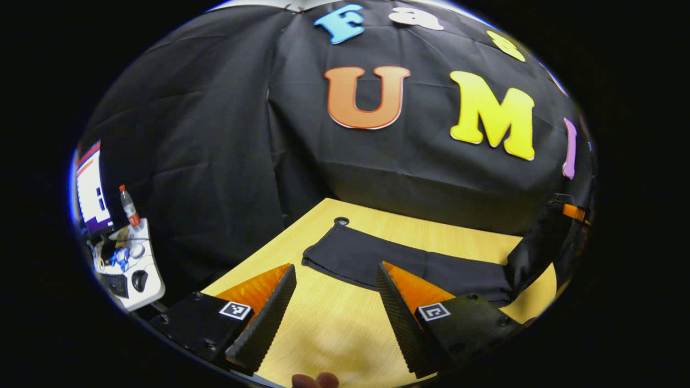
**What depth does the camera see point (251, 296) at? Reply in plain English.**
In this image, the depth of point (251, 296) is roughly 8.0cm.

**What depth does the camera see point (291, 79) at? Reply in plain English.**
In this image, the depth of point (291, 79) is roughly 51.8cm.

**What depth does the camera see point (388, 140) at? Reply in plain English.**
In this image, the depth of point (388, 140) is roughly 51.1cm.

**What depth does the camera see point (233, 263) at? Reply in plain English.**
In this image, the depth of point (233, 263) is roughly 68.6cm.

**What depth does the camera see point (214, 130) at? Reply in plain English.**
In this image, the depth of point (214, 130) is roughly 46.4cm.

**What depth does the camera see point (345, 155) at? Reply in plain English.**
In this image, the depth of point (345, 155) is roughly 58.9cm.

